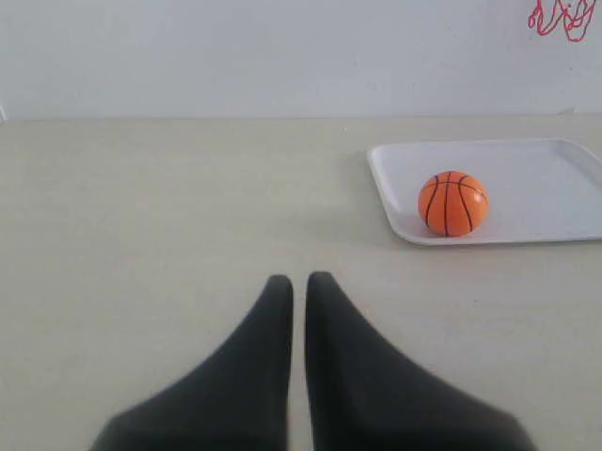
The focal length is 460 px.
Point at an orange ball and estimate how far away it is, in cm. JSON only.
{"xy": [451, 202], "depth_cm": 39.9}
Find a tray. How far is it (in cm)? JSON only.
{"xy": [546, 187], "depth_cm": 50.5}
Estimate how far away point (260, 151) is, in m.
0.594
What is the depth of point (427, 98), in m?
0.662
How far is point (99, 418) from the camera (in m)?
0.290
